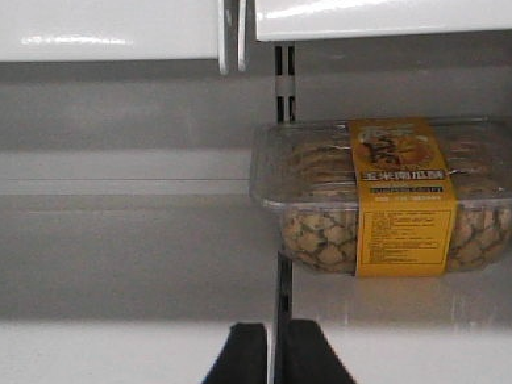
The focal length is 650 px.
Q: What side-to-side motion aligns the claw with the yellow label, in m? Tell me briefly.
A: It comes to 0.106 m to the right.
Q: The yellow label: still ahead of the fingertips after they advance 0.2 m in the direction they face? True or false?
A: true
